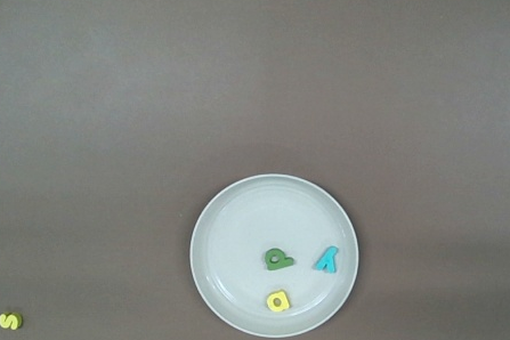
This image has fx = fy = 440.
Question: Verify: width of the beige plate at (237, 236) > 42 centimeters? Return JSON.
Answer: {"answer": false}

